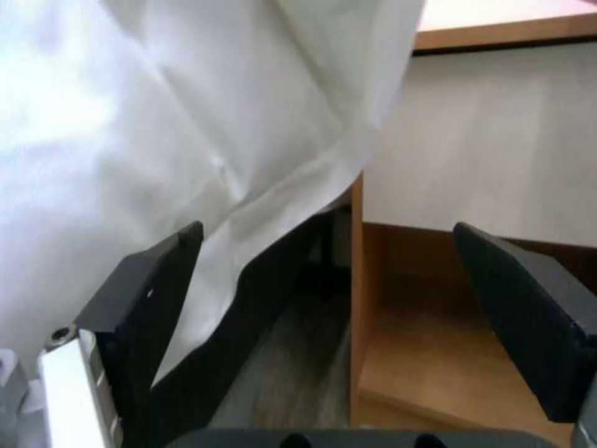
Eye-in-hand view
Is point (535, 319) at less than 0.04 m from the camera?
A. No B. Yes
A
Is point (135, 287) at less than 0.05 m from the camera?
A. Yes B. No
B
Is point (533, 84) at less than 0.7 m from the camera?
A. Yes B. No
A
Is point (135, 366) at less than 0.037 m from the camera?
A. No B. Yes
A
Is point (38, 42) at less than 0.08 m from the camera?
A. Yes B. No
B
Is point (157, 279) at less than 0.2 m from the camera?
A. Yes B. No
A
